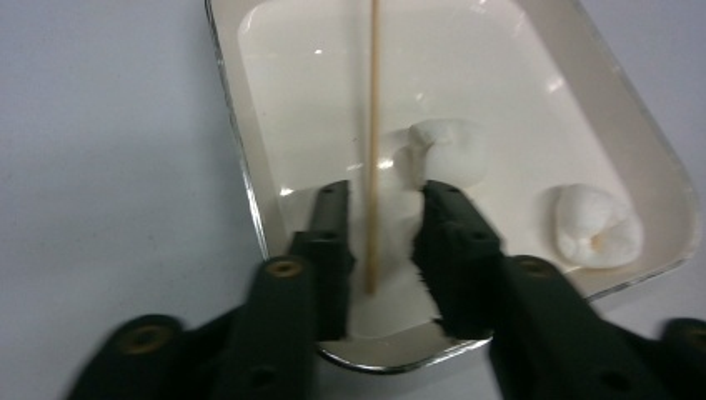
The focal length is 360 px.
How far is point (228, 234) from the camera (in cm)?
11.3
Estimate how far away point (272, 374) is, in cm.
4.7
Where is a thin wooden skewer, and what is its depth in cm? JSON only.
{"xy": [372, 267], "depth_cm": 11.5}
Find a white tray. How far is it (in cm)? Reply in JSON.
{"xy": [502, 62], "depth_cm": 15.8}
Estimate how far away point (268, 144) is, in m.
0.124
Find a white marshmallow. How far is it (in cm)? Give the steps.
Pixel: (598, 225)
Opposite edges: (556, 226), (641, 226)
Apparent size = 641 − 556 = 85 px
Real size ≈ 3.0 cm
Distance = focal length × real size ÷ apparent size = 360 × 3.0 ÷ 85 = 12.7 cm
